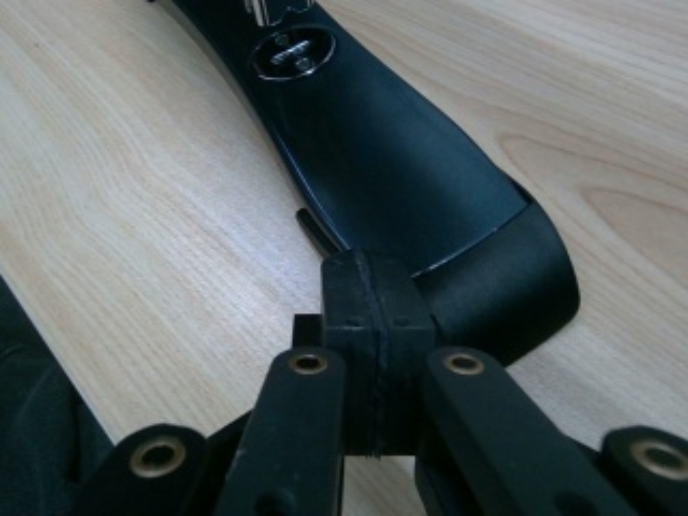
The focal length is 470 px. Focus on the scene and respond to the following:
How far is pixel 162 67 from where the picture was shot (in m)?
0.17

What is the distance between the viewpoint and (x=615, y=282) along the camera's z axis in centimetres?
12.0

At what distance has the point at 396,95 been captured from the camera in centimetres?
11.9

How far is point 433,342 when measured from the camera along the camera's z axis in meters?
0.08

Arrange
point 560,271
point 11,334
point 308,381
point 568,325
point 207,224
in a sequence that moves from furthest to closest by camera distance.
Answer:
1. point 11,334
2. point 207,224
3. point 568,325
4. point 560,271
5. point 308,381

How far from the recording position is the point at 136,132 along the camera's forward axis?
0.16 m

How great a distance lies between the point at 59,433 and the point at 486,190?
202 millimetres

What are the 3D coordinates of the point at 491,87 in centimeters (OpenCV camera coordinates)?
(4.8, -5.6, 15.4)

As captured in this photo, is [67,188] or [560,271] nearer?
[560,271]

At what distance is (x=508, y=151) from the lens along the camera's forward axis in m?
0.14

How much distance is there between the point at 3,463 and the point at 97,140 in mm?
142

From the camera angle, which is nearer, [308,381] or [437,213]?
[308,381]

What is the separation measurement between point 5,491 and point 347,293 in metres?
0.19

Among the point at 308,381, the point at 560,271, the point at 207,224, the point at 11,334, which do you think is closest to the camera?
the point at 308,381

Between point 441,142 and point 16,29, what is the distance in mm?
195

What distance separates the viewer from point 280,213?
0.448 feet

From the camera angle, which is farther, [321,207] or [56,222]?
[56,222]

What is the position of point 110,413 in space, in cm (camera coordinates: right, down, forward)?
(-5.8, 3.9, 11.2)

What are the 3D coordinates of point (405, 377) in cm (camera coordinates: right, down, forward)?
(1.0, 1.9, 7.6)

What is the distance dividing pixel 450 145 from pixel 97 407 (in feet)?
0.35

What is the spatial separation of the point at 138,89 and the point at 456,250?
13.6 centimetres

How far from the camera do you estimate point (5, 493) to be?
180 mm

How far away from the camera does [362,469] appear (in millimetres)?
103
